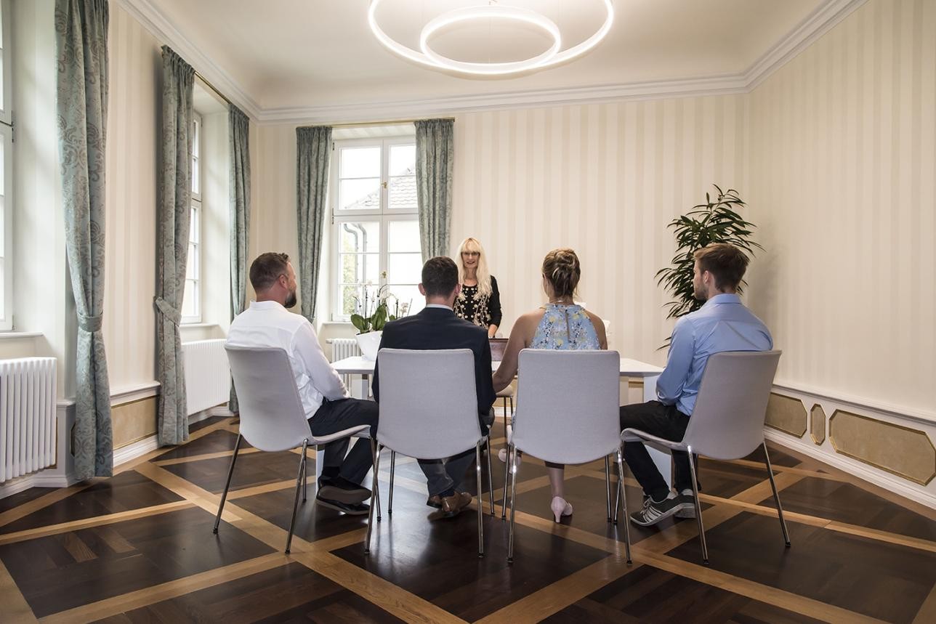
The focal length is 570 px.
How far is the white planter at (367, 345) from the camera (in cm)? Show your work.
Endpoints: (371, 331), (371, 360)
True size ≈ 16.7 cm
Size in pixels = 360 - 331 = 29 px
Distance from the camera = focal length × true size / size in pixels = 570 × 16.7 / 29 = 328.2 cm
